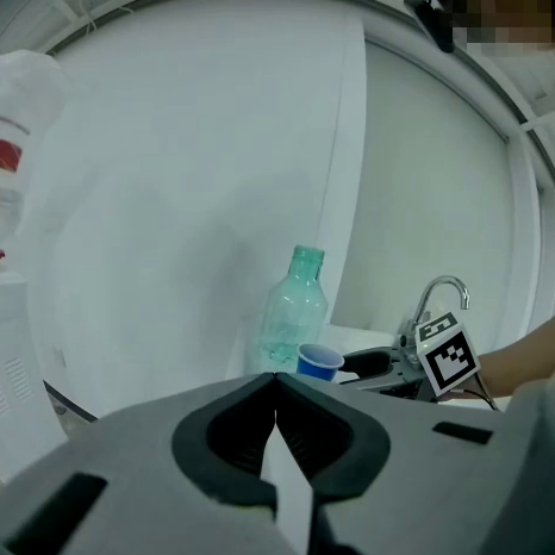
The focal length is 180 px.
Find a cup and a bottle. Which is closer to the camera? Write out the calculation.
Cup: pixel (324, 366), depth ≈ 23.1 cm
Bottle: pixel (298, 305), depth ≈ 33.4 cm
Comparison: 23.1 < 33.4
Closer: cup
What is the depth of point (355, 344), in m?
0.469
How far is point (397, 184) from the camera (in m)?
0.612
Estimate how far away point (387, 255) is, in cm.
64.7
